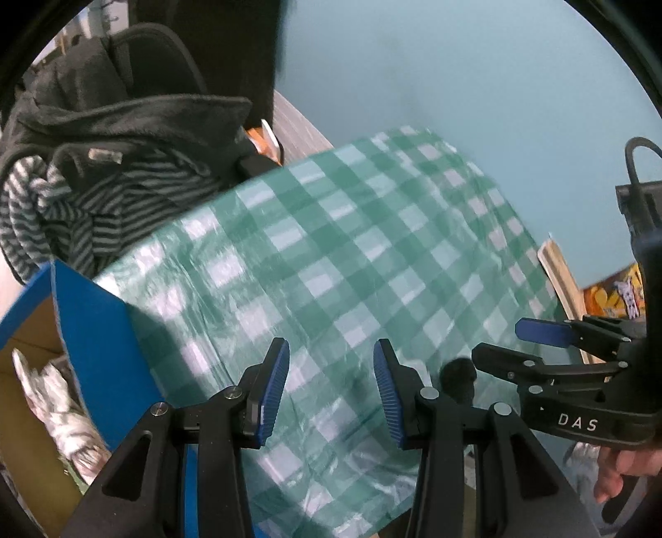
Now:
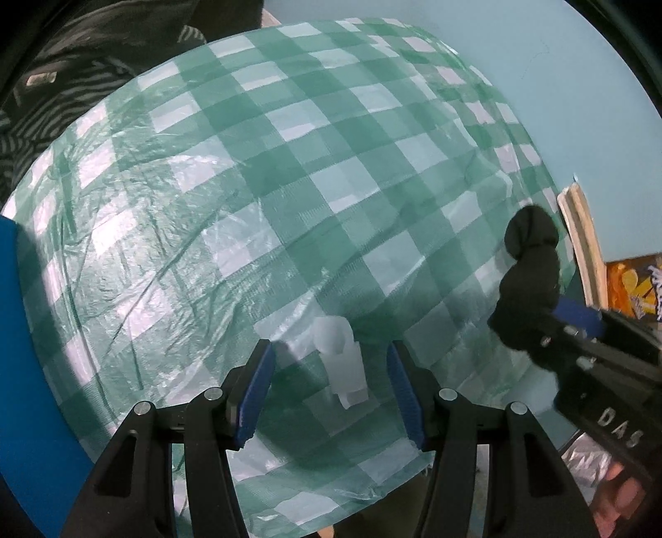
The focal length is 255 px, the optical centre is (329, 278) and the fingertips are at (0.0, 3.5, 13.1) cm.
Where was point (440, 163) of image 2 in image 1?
[456, 260]
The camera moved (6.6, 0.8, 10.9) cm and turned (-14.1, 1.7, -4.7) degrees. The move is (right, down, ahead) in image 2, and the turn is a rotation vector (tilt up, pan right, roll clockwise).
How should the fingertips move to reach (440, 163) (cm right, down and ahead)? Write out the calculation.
Match in image 1: (456, 260)
Lens distortion: too large to triangulate
Estimated depth ≈ 16.4 cm
Right of the camera ≈ 8.3 cm
Down from the camera ≈ -8.6 cm
From the fingertips = (right, down, depth) - fingertips = (8.3, -8.6, 16.4) - (0.0, 3.5, 13.1) = (8.3, -12.1, 3.3) cm
Between the fingers? no
